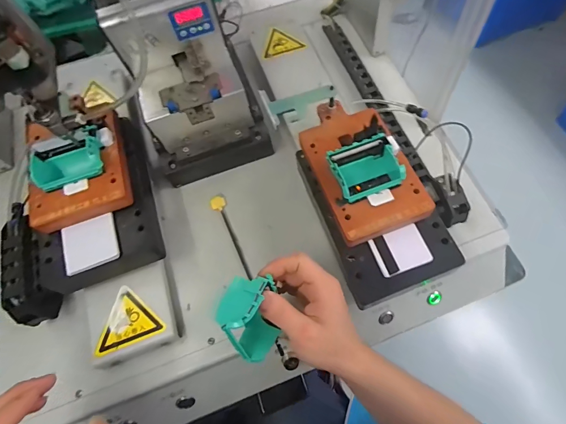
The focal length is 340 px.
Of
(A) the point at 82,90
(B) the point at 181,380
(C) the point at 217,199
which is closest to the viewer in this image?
(B) the point at 181,380

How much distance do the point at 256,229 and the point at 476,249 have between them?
289 millimetres

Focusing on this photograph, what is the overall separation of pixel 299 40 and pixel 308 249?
14.35 inches

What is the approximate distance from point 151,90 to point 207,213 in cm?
16.6

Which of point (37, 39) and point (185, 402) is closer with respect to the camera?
point (37, 39)

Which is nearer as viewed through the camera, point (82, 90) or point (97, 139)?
point (97, 139)

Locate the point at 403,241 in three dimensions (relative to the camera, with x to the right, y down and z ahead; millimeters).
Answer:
(129, 31, 355)

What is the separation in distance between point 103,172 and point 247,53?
0.326 metres

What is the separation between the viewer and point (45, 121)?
0.374 metres

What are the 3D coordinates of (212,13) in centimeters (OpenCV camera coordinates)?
(-8.1, -23.2, 41.3)

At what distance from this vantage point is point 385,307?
43.0 centimetres

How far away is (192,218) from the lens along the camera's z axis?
18.67 inches

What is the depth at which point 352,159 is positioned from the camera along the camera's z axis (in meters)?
0.376

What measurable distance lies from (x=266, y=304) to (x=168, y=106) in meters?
0.258

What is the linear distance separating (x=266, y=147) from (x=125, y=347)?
11.65 inches

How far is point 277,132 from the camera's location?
0.519 metres

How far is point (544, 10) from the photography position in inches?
71.79

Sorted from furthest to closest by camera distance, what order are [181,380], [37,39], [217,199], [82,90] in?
[82,90]
[217,199]
[181,380]
[37,39]

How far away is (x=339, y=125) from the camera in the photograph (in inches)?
15.94

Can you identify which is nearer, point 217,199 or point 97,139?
point 97,139

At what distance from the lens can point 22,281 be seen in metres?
0.408

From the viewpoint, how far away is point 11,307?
397mm

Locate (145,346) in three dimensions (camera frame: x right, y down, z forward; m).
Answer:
(-0.151, 0.151, 0.402)
